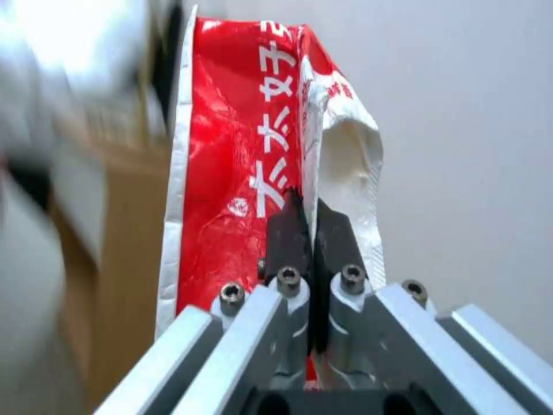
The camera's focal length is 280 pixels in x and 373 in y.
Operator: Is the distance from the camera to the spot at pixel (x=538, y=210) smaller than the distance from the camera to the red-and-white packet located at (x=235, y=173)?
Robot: No
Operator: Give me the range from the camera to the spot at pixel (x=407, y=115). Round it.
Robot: Around 52 cm
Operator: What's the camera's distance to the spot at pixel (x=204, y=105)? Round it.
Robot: Around 16 cm
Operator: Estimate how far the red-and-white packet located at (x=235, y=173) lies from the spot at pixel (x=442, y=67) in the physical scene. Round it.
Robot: Around 47 cm
